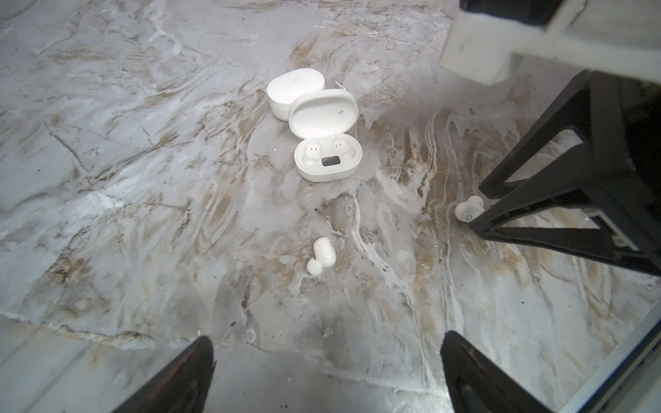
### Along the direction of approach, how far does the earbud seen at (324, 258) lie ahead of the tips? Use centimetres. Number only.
7.5

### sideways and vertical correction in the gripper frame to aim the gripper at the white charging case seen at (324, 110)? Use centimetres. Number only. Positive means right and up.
0.1, 7.5

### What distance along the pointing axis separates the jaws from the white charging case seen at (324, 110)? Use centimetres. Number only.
15.0

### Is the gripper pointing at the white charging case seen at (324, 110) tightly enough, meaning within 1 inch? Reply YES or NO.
NO

